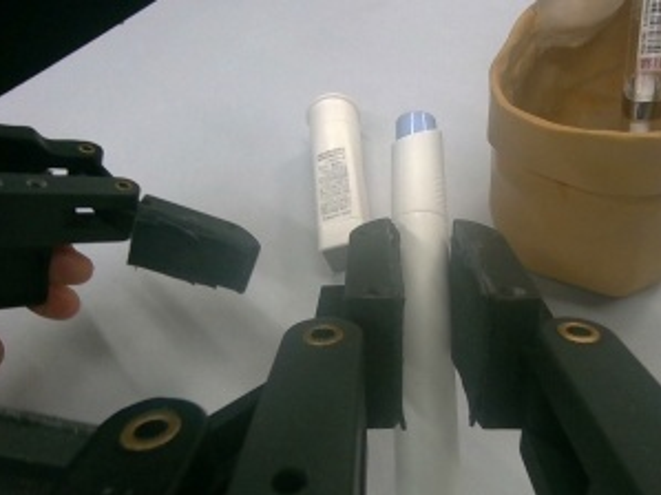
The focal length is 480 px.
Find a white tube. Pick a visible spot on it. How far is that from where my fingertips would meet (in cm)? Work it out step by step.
Where the fingertips would meet: at (426, 293), depth: about 11.2 cm
White tube: at (341, 202), depth: about 19.5 cm
Ahead = object depth - fingertip depth = 19.5 - 11.2 = 8.3 cm
Right of the fingertips: about -2.8 cm
Down from the fingertips: about -3.2 cm
Straight-line distance = sqrt(ahead^2 + right^2 + down^2) = sqrt(8.3^2 + (-2.8)^2 + (-3.2)^2) = 9.3 cm
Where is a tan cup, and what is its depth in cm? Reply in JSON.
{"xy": [602, 191], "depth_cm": 12.2}
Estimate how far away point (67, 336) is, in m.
0.213
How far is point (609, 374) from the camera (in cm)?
6.3
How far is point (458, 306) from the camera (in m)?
0.091
